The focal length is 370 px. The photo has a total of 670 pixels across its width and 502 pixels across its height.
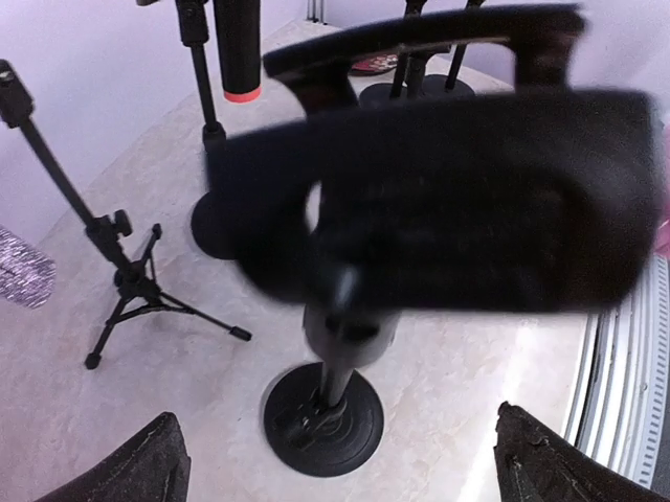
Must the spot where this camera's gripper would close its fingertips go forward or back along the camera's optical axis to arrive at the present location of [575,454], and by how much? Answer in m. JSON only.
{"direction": "back", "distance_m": 0.033}

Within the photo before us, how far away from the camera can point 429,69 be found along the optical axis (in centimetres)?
65.8

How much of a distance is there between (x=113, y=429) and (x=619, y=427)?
0.567 m

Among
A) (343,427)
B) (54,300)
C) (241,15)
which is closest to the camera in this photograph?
(241,15)

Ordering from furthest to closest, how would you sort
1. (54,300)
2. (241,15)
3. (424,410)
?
(54,300), (424,410), (241,15)

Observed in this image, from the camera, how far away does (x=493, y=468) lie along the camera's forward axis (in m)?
0.303

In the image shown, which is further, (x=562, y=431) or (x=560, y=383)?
(x=560, y=383)

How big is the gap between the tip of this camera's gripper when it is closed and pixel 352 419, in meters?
0.245

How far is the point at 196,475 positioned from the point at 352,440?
154mm

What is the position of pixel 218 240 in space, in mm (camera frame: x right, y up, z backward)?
(-137, 13, -415)

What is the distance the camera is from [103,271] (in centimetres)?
39.6

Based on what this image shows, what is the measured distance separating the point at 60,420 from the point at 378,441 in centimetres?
34.3

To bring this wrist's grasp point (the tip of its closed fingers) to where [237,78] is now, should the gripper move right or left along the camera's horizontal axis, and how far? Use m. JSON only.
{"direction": "left", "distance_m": 0.079}

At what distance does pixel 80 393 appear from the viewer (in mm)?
316

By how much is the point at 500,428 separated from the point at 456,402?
27.9 centimetres

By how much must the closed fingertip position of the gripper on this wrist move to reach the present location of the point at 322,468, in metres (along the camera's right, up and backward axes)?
(-0.013, -0.145, -0.202)

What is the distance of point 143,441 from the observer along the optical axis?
2.92 inches

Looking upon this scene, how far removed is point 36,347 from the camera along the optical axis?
33.5 centimetres

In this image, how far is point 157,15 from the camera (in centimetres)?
42.9

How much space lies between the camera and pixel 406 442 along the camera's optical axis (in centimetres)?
31.8

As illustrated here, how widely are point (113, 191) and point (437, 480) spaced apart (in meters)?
0.541

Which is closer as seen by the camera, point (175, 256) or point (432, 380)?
point (432, 380)

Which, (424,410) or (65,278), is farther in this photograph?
(65,278)

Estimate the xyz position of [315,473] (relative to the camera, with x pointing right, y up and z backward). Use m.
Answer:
(-0.019, -0.202, -0.295)

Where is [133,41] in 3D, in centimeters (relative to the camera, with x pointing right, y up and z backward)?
(-29.2, 30.3, -41.7)

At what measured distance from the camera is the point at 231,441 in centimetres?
31.1

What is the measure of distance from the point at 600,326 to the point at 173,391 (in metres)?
0.511
